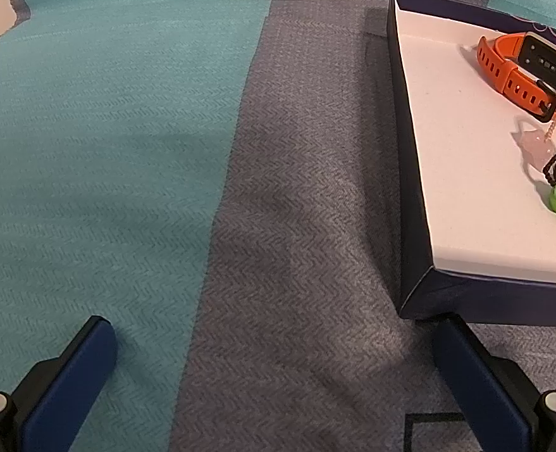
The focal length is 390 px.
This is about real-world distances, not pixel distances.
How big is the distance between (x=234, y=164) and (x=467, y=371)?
11.0 cm

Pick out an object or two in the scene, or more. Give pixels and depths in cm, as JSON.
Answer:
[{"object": "tray", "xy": [422, 298], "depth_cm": 10.4}, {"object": "bedspread", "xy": [49, 184], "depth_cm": 14.6}]

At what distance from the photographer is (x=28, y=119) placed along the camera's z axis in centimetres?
17.3

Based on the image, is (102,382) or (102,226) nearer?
(102,382)

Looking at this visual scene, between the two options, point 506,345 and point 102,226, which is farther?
point 102,226

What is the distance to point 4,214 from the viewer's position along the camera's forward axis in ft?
0.450

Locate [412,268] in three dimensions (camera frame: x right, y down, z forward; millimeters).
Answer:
(40, 13, 110)

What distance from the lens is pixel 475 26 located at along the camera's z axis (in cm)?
18.9

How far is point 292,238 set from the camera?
130 millimetres

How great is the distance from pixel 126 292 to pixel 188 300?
2.1 centimetres

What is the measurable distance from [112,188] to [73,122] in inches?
2.21

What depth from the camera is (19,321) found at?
0.367 ft

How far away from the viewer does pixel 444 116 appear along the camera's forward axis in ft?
0.542

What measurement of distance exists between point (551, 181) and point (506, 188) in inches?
1.04

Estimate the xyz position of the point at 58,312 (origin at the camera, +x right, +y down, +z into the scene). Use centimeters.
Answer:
(-7.4, 3.0, 11.5)

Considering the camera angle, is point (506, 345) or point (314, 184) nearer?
point (506, 345)

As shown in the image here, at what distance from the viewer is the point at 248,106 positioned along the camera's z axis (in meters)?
0.169

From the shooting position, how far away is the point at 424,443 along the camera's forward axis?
92mm
